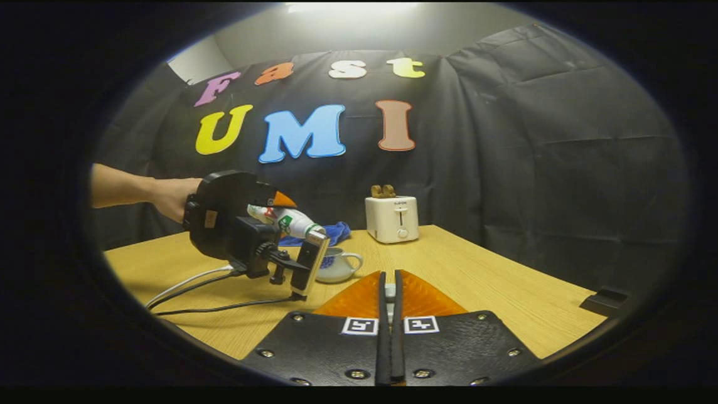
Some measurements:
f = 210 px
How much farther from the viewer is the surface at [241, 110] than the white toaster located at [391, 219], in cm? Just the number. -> 19.5
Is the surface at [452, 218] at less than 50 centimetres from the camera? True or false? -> false
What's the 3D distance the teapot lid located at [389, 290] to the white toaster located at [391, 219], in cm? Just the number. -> 45.4
